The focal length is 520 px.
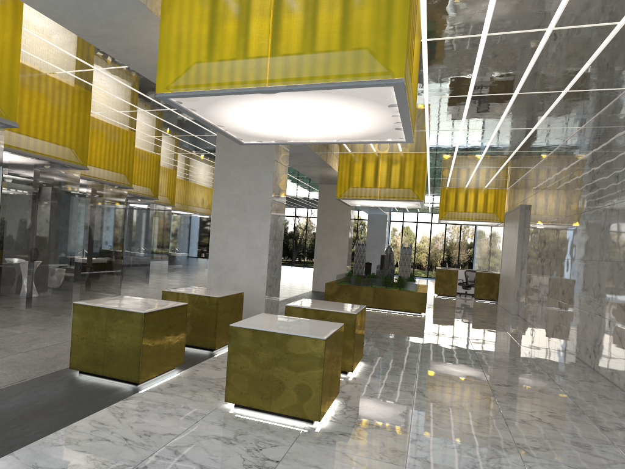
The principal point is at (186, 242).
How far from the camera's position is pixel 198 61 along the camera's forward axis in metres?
6.67

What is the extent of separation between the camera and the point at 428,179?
26.1 meters

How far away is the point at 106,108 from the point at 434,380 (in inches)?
437

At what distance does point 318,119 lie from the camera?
7.67m

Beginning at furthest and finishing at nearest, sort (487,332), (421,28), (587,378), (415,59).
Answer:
(487,332)
(587,378)
(421,28)
(415,59)

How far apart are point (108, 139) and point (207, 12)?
1098 centimetres

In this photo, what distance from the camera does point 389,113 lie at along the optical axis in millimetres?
7019

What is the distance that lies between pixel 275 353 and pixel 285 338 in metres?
0.25

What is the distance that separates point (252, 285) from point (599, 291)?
7.61 meters

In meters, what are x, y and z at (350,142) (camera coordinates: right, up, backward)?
(2.87, 1.73, -9.06)

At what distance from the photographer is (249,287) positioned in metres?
13.3

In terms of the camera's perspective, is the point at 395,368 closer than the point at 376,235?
Yes

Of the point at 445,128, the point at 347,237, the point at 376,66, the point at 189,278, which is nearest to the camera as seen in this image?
the point at 376,66

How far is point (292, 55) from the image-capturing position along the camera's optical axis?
242 inches

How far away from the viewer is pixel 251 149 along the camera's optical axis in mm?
13317

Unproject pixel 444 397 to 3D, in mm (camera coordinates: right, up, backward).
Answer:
(4170, -2500, -8415)

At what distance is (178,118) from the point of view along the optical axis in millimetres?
15973

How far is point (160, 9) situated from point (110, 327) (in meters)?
4.67

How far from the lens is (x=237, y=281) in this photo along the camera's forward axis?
44.1ft

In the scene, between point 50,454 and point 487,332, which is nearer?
point 50,454

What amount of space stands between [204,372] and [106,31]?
5.75m

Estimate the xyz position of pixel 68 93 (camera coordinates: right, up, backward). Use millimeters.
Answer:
(-2883, 3651, -12798)

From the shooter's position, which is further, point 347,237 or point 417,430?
point 347,237
